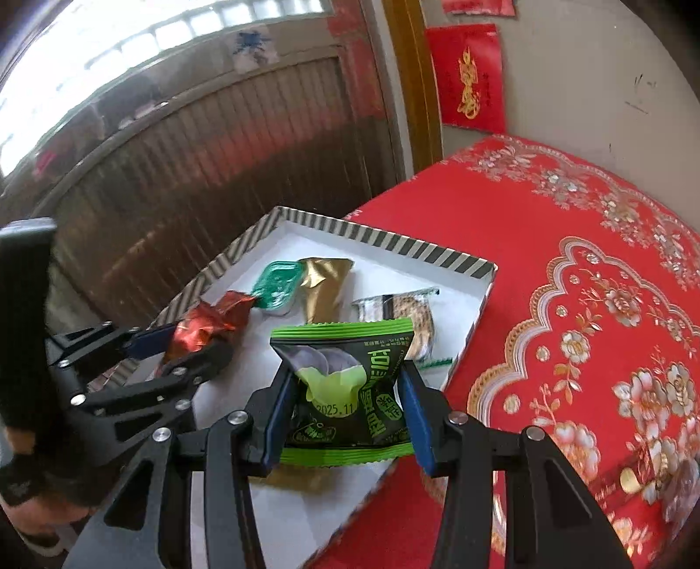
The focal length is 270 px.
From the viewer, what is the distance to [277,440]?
2.90 inches

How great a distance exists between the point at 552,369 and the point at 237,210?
0.470 metres

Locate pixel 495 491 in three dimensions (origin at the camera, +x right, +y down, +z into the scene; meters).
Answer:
(0.082, 0.108, 0.103)

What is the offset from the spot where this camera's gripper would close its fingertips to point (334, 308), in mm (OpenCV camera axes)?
(-10, -27, 61)

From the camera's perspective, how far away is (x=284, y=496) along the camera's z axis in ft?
0.409

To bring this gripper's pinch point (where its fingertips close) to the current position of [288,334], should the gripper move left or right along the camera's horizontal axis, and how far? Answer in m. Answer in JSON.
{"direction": "left", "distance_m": 0.026}

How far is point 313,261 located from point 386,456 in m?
0.150

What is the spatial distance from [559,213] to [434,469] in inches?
12.42

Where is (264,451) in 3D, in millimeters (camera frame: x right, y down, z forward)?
(-24, 44, 65)

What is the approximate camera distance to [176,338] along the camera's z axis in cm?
15.7

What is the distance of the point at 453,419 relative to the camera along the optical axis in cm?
7.2

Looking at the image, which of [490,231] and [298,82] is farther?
[298,82]

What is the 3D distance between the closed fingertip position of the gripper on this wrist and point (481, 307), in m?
0.082

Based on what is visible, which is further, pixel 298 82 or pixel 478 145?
pixel 478 145

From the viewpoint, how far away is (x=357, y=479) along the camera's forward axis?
126 mm

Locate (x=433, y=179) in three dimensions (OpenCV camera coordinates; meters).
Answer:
(0.115, -0.155, 0.322)

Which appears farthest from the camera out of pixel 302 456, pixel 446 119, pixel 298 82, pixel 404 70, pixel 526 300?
pixel 446 119

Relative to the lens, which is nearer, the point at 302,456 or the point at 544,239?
the point at 302,456

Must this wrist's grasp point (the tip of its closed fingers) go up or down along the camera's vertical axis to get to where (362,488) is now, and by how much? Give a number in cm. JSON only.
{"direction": "down", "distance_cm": 7.0}

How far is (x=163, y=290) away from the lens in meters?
0.387

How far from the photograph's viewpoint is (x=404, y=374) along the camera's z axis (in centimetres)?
10.3

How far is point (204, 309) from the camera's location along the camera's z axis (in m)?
0.172

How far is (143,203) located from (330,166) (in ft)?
1.149

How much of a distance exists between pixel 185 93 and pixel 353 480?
472mm

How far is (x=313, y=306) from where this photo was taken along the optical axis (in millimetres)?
173

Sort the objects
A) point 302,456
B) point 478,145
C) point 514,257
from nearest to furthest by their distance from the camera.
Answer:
1. point 302,456
2. point 514,257
3. point 478,145

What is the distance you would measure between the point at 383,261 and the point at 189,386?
171 millimetres
